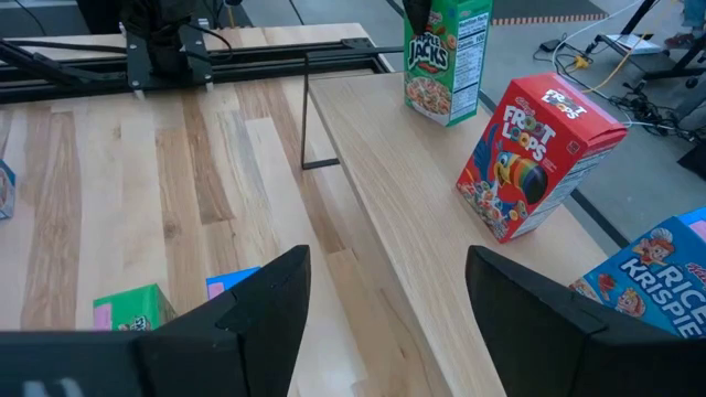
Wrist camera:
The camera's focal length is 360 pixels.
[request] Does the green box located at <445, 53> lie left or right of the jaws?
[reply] right
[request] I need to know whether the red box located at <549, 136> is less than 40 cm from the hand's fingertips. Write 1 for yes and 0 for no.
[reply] 1
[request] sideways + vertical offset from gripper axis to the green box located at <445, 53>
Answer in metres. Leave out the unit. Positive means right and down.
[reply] [+0.071, -0.068]
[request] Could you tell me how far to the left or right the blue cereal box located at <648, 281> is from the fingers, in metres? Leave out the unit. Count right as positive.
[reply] +0.158
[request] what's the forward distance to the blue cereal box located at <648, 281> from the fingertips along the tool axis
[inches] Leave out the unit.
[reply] 3.2
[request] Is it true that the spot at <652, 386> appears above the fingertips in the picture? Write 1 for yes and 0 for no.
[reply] 0
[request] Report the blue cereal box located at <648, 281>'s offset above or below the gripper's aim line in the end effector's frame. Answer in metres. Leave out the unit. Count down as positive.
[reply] +0.061
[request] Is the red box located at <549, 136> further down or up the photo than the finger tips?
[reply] up
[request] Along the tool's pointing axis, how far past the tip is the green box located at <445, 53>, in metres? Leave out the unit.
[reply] 0.263
